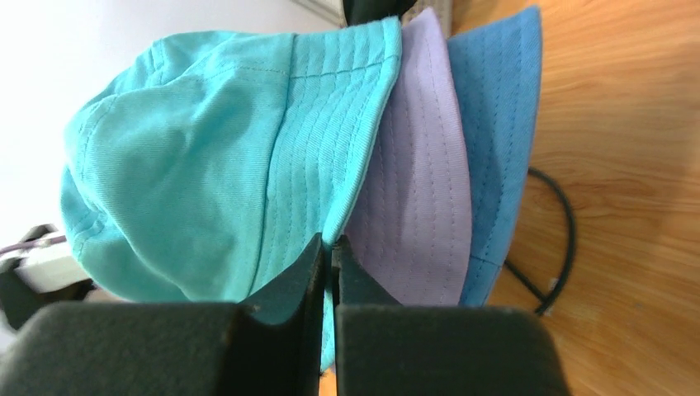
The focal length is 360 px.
Q: how far apart the spot at (377, 77) and the spot at (623, 366)
a: 296 mm
b: 202 mm
A: b
Q: Would the spot at (560, 22) be more than 450 mm from the camera in this shot?
a: Yes
b: No
A: b
Q: Depth to the spot at (623, 366), please.
a: 267 mm
b: 190 mm
c: 376 mm
d: 136 mm
A: b
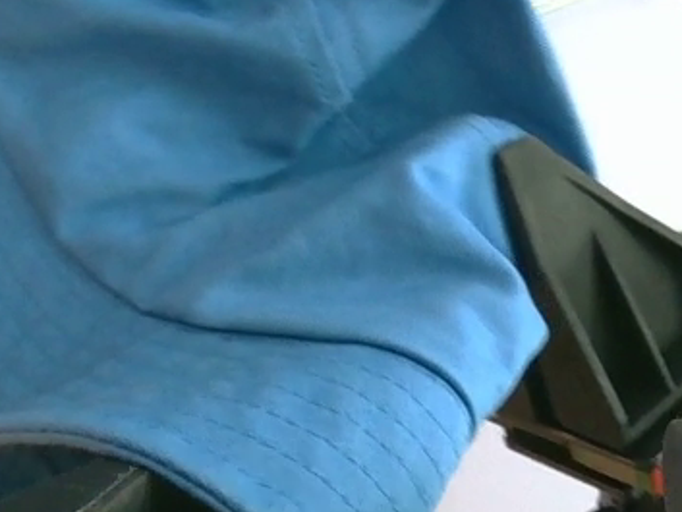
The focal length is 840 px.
Q: how far apart the spot at (80, 308) and the spot at (592, 366)
a: 116 mm
b: 62 mm
c: 220 mm
A: a
Q: Would the spot at (238, 120) be more than 80 mm from the camera in this shot?
a: No
b: Yes
A: b
Q: Depth to the spot at (476, 296), please.
a: 163 mm
b: 248 mm
A: a
